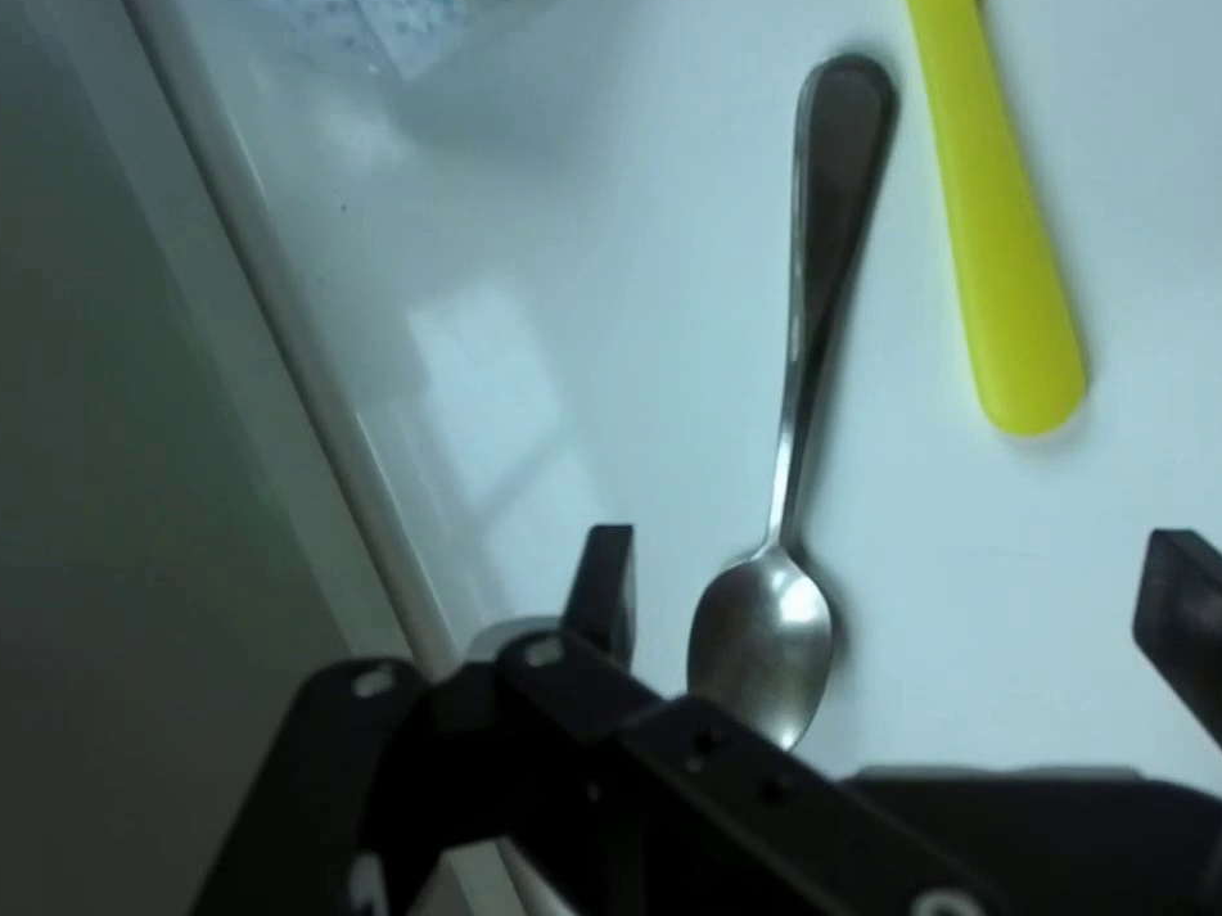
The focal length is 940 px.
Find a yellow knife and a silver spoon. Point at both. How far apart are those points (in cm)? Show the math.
Yellow knife: at (1000, 249), depth: about 19.5 cm
Silver spoon: at (796, 410), depth: about 21.3 cm
Offset across the image: about 5.2 cm
Depth offset = 21.3 - 19.5 = 1.8 cm
Distance = sqrt(offset across the image^2 + depth offset^2) = sqrt(5.2^2 + 1.8^2) = 5.5 cm
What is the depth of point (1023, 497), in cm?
21.7
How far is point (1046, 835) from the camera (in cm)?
8.8
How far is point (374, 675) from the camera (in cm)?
10.7
